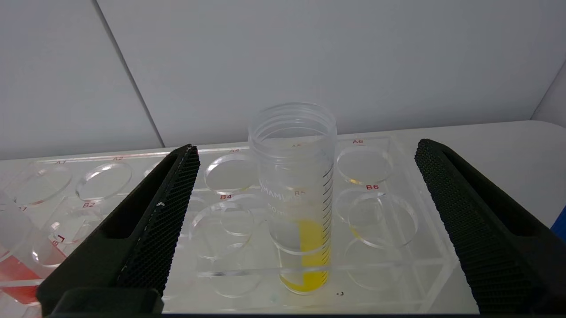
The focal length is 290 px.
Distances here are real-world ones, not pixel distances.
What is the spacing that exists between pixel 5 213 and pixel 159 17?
17.1 centimetres

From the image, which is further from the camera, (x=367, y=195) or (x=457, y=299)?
(x=457, y=299)

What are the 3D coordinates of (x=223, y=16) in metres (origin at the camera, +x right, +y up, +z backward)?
(-0.049, 0.117, -0.228)

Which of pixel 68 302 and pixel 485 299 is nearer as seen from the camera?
pixel 68 302

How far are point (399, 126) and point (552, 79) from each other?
145 mm

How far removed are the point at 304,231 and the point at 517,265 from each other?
0.216 feet

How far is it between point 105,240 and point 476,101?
1.087 ft

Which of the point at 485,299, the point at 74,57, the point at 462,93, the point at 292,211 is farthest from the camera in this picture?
the point at 462,93

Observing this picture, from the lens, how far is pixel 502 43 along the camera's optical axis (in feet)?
0.823

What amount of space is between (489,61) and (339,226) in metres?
0.212

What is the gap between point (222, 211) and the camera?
220 mm

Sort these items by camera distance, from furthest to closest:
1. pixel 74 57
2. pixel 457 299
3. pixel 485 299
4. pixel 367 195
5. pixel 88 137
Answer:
pixel 88 137, pixel 74 57, pixel 457 299, pixel 367 195, pixel 485 299

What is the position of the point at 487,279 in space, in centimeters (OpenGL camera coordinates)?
(5.5, -3.2, -7.8)

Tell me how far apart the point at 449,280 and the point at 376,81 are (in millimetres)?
178

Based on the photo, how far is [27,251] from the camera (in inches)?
5.50

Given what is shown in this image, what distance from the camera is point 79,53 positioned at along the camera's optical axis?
9.60 inches

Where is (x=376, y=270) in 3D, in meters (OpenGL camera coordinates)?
(0.056, -0.067, -0.178)

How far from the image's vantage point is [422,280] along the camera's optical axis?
0.173 meters

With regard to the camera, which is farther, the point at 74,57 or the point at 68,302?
the point at 74,57

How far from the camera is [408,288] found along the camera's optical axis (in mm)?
170

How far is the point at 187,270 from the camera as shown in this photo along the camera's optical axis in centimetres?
18.3

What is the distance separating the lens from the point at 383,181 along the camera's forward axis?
0.150m

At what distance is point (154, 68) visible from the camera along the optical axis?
0.837 ft
